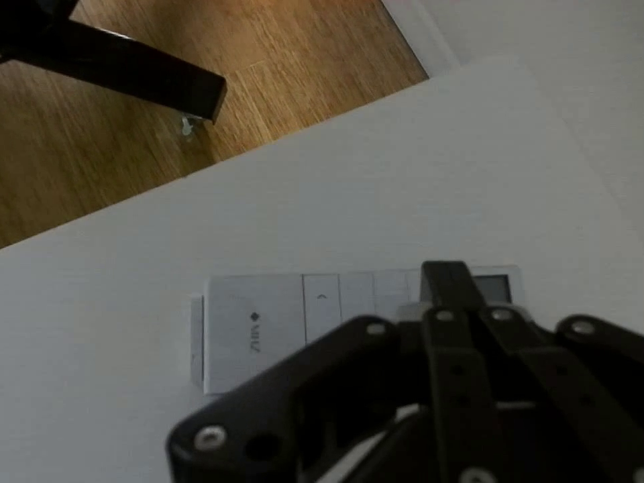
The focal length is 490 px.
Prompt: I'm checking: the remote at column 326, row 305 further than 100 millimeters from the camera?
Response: Yes.

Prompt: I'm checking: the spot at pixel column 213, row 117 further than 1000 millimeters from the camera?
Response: No.

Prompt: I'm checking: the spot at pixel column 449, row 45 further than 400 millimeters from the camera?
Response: Yes.

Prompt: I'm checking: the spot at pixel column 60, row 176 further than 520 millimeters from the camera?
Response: Yes.

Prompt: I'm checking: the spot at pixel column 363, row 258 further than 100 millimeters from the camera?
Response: Yes.

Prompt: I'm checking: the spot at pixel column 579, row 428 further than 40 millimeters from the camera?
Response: Yes.

